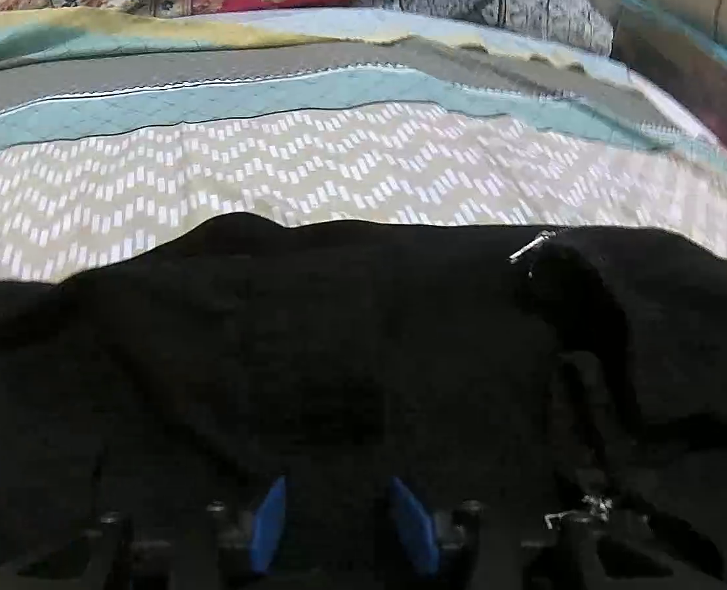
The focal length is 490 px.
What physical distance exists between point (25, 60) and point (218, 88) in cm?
26.5

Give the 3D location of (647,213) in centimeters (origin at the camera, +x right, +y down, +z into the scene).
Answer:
(21.7, -7.1, 33.1)

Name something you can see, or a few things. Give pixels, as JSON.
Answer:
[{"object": "black pants", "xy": [332, 367]}]

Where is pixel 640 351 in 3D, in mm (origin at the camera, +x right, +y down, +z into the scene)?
(111, 19, 174)

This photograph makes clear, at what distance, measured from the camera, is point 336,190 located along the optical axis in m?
0.288

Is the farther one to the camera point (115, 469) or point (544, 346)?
point (544, 346)

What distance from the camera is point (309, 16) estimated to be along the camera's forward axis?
537 mm

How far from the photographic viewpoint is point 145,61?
0.426m

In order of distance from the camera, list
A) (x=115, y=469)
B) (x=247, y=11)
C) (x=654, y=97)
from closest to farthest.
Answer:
(x=115, y=469), (x=247, y=11), (x=654, y=97)

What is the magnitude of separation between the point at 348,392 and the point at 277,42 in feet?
1.485

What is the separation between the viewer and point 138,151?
30.3 centimetres

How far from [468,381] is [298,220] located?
0.137 metres

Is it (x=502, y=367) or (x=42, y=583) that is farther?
(x=502, y=367)

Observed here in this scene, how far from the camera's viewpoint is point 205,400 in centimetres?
14.9

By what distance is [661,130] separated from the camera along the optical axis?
1.694 feet

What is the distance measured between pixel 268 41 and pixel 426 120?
232 mm

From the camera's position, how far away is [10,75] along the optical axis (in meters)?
0.389

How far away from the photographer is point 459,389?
16.8 cm
